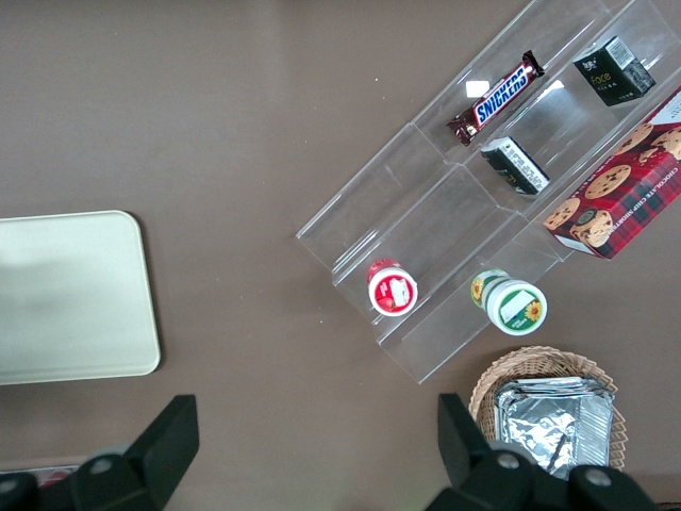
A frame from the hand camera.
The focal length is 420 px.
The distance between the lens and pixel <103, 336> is 64 cm.
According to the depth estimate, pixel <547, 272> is 58 cm from the camera.
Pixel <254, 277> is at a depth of 62 cm.
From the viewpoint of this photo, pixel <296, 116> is 58 cm away.
